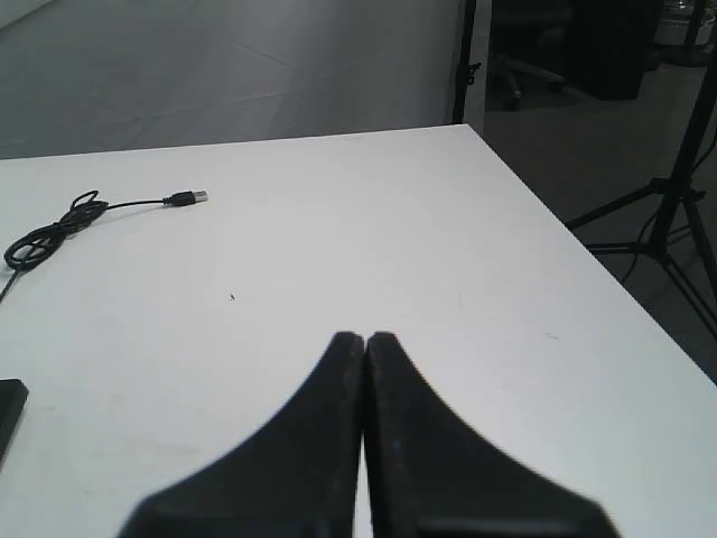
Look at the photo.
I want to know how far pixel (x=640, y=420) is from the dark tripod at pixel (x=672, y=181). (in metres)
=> around 0.873 m
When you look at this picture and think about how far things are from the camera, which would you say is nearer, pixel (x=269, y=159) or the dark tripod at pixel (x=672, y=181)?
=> pixel (x=269, y=159)
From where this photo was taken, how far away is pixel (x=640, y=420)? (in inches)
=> around 12.4 in
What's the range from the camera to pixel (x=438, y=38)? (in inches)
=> around 37.0 in
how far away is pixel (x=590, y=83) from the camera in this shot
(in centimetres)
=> around 218.8 cm
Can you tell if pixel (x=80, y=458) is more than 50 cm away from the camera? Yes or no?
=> no
